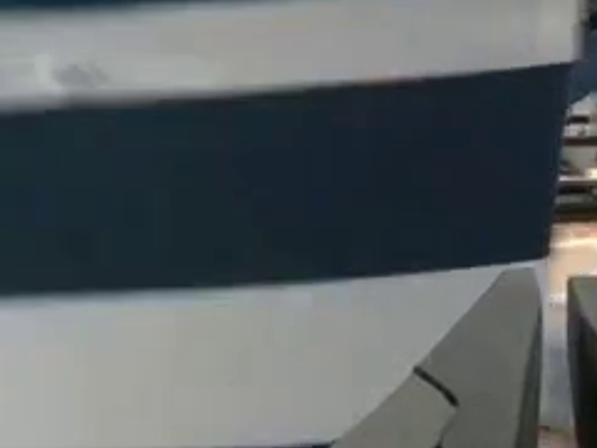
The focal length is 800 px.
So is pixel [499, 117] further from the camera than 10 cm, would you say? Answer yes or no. Yes.
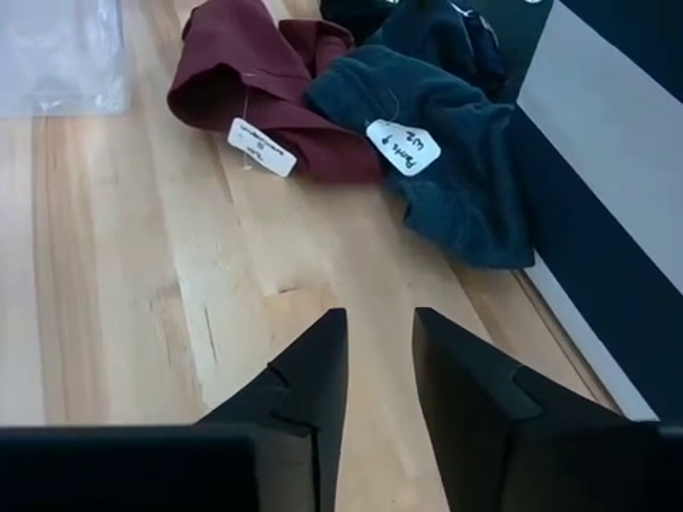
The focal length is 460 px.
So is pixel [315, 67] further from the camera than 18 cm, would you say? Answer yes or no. Yes.
